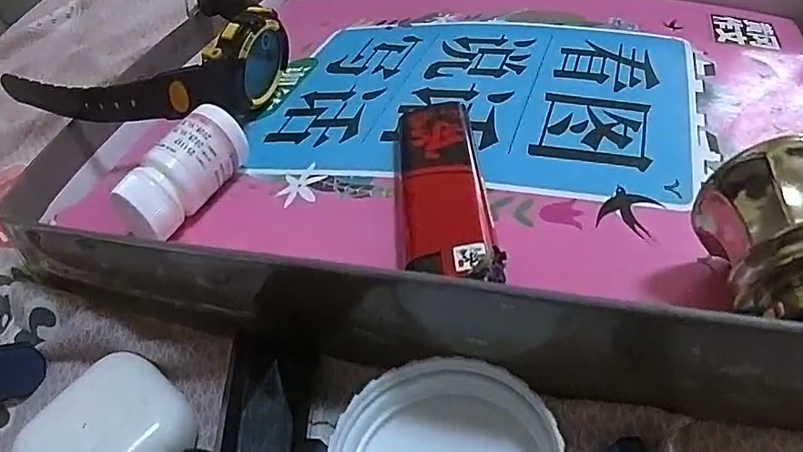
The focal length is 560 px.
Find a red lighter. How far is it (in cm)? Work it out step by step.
Location: (442, 187)
Endpoints: (398, 204), (484, 190)
Apparent span = √((484 - 398)² + (204 - 190)²) = 87 px
Physical span ≈ 2.3 cm
Depth = focal length × physical span / apparent span = 560 × 2.3 / 87 = 14.8 cm
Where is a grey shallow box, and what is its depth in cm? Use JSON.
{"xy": [662, 347], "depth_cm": 9.9}
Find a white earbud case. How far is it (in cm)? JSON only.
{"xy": [107, 424], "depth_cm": 12.3}
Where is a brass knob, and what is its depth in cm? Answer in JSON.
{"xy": [797, 233], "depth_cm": 9.3}
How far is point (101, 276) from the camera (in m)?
0.146
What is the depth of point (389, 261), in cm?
14.6
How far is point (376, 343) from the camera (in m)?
0.125
